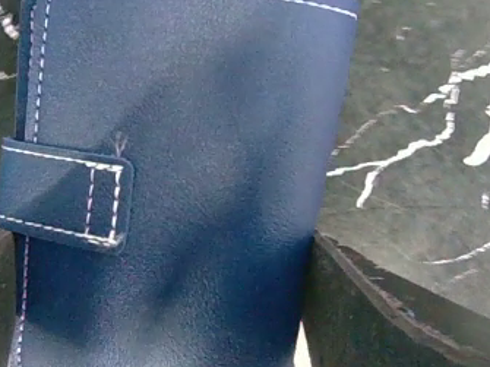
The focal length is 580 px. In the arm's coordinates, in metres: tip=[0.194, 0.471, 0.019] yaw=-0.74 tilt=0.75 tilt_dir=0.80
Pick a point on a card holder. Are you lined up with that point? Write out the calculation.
Card holder: at (180, 94)
Going straight down, the gripper lands at: (161, 241)
Offset right in the picture: about 0.003 m
Offset up in the picture: about 0.038 m
Picture right, in the arm's axes = (cos(yaw), sin(yaw)) = (cos(-0.74), sin(-0.74)) = (0.738, -0.674)
Picture up, in the arm's axes = (-sin(yaw), cos(yaw)) = (0.674, 0.738)
Move = offset right * picture right + offset up * picture up = 0.003 * (0.738, -0.674) + 0.038 * (0.674, 0.738) = (0.028, 0.026) m
Goal = tip + move = (0.194, 0.471) + (0.028, 0.026) = (0.222, 0.497) m
Distance to move = sqrt(0.028^2 + 0.026^2) = 0.038 m
Lined up (within 0.02 m)? 0.038 >= 0.02, so no
